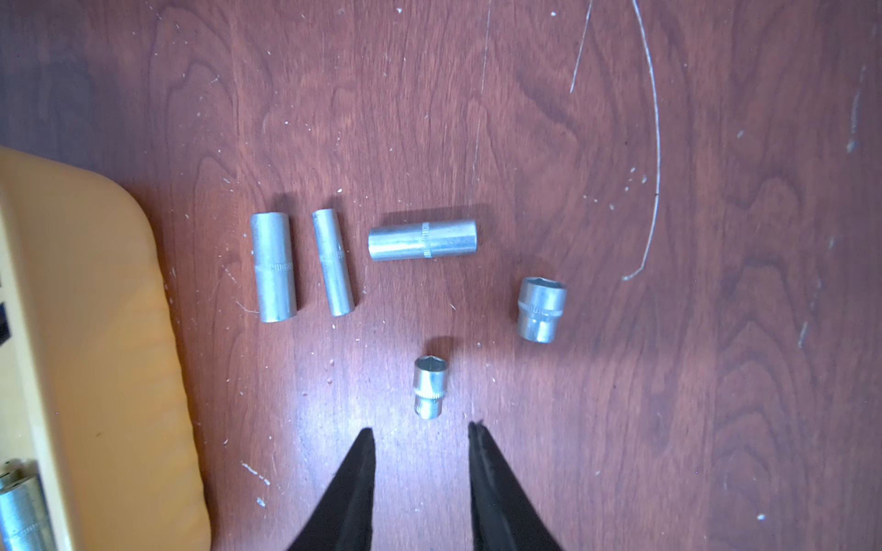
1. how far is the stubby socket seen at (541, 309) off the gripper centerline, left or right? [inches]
It's 1.7in right.
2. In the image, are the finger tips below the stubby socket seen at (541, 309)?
Yes.
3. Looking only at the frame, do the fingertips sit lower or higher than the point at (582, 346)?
In the frame, the fingertips appear lower than the point at (582, 346).
